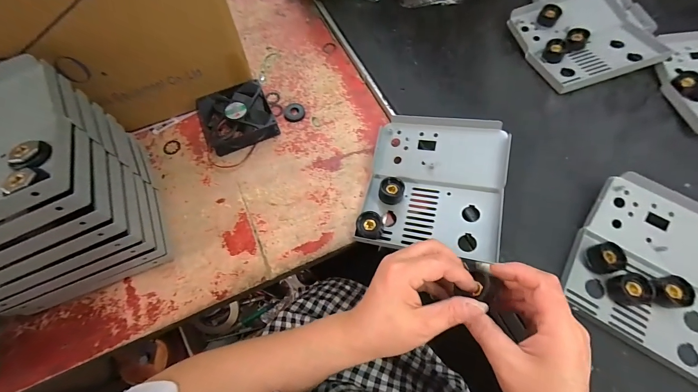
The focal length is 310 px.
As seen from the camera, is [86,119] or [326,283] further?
[326,283]

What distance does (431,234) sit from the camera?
35.5cm

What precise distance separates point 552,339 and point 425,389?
24.4cm

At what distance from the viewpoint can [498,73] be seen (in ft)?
1.55

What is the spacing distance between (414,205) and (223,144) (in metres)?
0.26

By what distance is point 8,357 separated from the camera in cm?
33.3

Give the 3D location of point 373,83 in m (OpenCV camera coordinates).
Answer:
(0.037, -0.169, 0.467)

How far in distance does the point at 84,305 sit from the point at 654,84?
2.615ft

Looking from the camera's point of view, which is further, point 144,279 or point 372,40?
point 372,40

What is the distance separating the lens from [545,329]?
0.687 feet

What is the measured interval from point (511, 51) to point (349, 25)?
265mm

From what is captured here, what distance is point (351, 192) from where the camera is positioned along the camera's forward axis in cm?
40.0

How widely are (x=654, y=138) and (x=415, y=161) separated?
1.076ft

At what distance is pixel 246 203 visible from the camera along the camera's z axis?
392mm

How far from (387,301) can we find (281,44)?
46.2 centimetres

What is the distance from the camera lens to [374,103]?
46.0 cm

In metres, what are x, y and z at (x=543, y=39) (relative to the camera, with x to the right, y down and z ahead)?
(0.312, -0.250, 0.496)

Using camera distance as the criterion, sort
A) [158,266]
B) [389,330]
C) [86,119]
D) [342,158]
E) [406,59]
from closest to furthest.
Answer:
[389,330], [86,119], [158,266], [342,158], [406,59]

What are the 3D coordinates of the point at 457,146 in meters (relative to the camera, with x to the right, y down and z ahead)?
(0.134, -0.061, 0.385)

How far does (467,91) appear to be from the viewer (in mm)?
463

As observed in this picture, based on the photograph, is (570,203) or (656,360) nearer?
(656,360)

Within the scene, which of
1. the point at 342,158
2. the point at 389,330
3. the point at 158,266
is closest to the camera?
the point at 389,330

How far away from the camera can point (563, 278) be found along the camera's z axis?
322 mm
